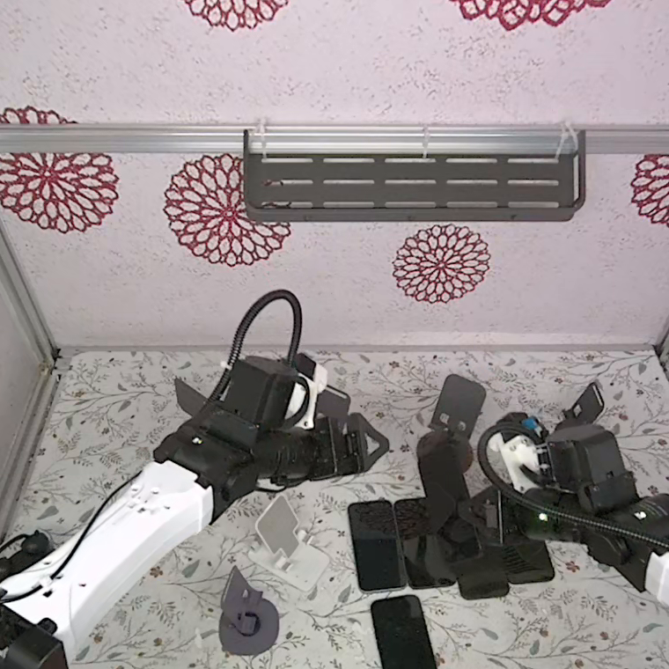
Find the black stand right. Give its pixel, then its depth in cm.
(591, 401), 103.5 cm
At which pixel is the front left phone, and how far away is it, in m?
(378, 555), 0.958 m
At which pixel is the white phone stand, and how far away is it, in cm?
(289, 550), 93.1 cm
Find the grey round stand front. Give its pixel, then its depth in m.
(249, 621), 0.849 m
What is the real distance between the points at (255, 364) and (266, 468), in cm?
10.9
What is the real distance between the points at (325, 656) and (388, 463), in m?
0.331
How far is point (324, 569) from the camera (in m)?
0.951
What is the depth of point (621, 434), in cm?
111.9
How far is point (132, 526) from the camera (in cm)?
51.5
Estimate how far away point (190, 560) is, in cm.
96.7
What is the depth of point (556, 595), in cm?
93.4
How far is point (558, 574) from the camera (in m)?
0.953
